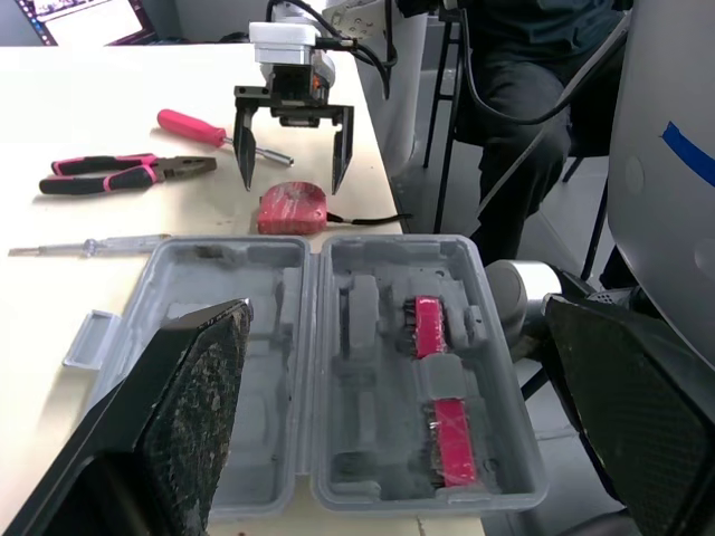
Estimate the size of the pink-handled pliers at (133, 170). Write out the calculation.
Actual size ≈ 15.2 cm
Endpoints: (43, 180), (215, 162)
Size in the image = √((215 − 43)² + (180 − 162)²) = 173 px
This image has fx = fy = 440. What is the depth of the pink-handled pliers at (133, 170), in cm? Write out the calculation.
Depth = focal length × actual size / size in the image = 440 × 15.2 / 173 = 38.7 cm
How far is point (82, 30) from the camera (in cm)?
88.6
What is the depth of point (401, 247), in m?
0.338
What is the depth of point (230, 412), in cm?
8.4
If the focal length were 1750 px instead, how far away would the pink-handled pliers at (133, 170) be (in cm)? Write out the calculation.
Depth = focal length × actual size / size in the image = 1750 × 15.2 / 173 = 153.8 cm
